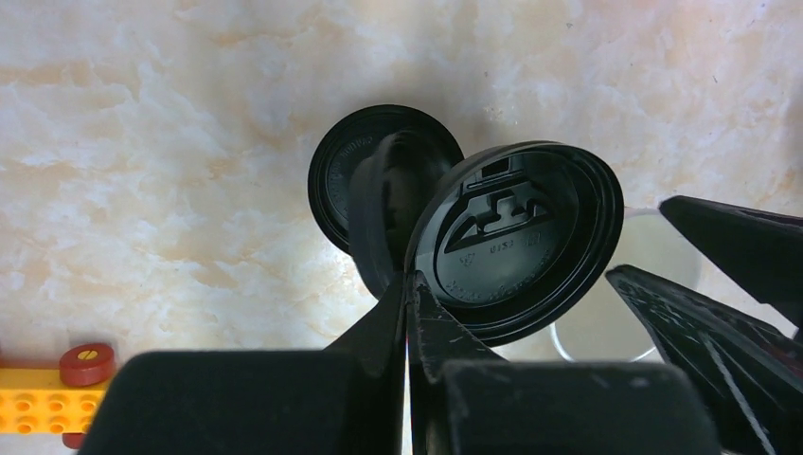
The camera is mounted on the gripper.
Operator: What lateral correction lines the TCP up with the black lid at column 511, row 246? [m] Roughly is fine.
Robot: 0.04 m right, roughly.
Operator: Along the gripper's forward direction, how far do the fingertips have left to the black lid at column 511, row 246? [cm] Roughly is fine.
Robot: I'd say 2 cm.
